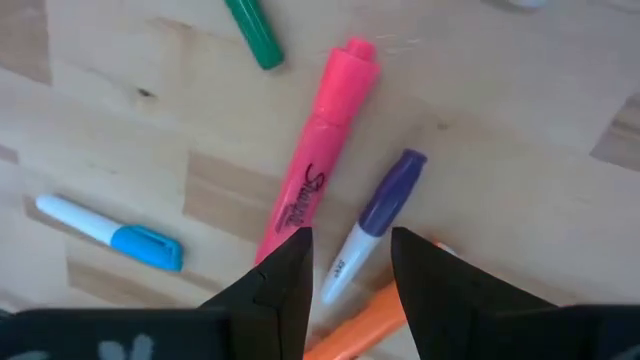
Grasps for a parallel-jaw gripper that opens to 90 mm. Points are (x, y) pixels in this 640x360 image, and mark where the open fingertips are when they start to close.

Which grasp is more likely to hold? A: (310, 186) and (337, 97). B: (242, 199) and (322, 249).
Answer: B

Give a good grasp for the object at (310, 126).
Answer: [[271, 144], [359, 185]]

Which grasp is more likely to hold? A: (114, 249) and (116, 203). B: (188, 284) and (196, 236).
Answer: A

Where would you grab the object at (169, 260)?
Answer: [[111, 249], [112, 200]]

